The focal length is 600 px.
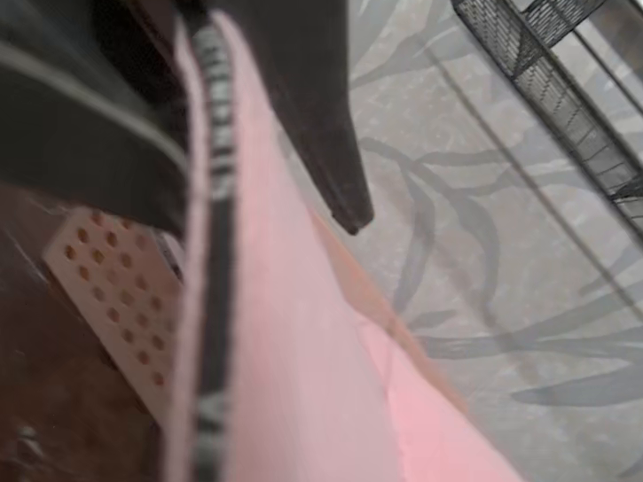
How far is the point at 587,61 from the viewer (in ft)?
1.714

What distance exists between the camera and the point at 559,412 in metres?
0.568

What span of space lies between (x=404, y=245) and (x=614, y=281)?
0.644 feet

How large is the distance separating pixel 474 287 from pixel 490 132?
0.141 m

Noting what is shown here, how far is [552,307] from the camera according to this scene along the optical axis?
56.0 centimetres

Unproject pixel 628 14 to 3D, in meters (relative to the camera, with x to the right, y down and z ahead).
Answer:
(0.262, -0.179, 0.502)

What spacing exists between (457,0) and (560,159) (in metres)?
0.167

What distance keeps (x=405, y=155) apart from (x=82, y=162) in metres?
0.535

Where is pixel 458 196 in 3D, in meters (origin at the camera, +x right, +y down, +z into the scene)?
(0.135, -0.040, 0.580)

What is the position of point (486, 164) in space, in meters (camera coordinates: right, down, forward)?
(0.158, -0.068, 0.567)

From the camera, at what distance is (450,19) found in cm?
56.3

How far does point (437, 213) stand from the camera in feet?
1.933

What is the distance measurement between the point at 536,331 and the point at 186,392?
563 mm

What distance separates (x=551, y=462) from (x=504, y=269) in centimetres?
18.2

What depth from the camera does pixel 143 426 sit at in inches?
13.79

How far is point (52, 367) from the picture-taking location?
0.332 m

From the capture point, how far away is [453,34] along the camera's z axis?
0.564 meters

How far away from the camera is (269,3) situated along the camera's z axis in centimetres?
7.2
